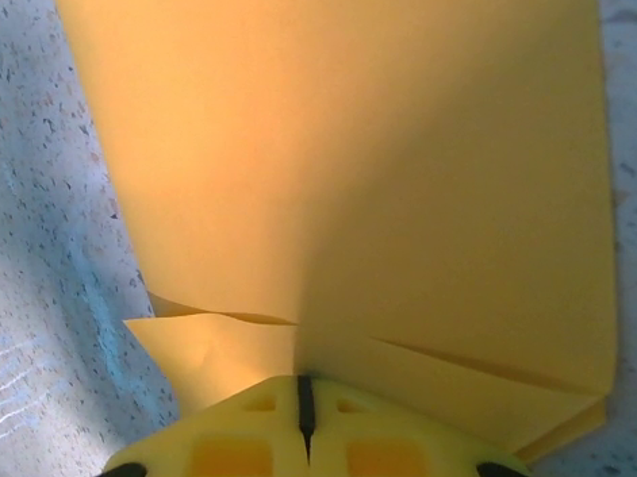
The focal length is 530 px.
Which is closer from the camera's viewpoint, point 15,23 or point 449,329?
point 449,329

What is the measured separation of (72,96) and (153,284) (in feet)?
0.151

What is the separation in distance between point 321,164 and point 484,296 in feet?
0.092

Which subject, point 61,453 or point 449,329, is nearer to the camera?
point 449,329

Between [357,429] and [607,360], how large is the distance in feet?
0.106

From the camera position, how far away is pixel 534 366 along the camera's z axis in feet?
0.209

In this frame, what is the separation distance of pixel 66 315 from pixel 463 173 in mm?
149

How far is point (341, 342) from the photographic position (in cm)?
8.5

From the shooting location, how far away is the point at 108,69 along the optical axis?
10.1 cm

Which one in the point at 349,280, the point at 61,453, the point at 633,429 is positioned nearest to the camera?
the point at 633,429

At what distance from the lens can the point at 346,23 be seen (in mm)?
63

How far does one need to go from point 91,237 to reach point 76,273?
0.022 meters

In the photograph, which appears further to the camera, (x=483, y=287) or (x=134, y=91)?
(x=134, y=91)

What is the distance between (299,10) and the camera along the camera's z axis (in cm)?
6.7

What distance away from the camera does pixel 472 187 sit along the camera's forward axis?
6.0 centimetres

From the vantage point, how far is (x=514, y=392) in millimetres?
67

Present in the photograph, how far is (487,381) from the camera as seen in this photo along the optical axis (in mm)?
69

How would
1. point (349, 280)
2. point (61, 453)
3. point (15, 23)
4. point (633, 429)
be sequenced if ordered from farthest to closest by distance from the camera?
point (61, 453) → point (15, 23) → point (349, 280) → point (633, 429)

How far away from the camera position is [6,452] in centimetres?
33.9

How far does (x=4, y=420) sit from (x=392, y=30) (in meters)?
0.337

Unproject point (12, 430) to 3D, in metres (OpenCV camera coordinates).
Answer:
(-0.173, 0.109, 0.299)

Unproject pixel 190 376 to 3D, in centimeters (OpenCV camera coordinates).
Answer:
(-3.0, 3.2, 12.4)

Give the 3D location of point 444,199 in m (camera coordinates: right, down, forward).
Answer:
(0.015, -0.005, 0.063)
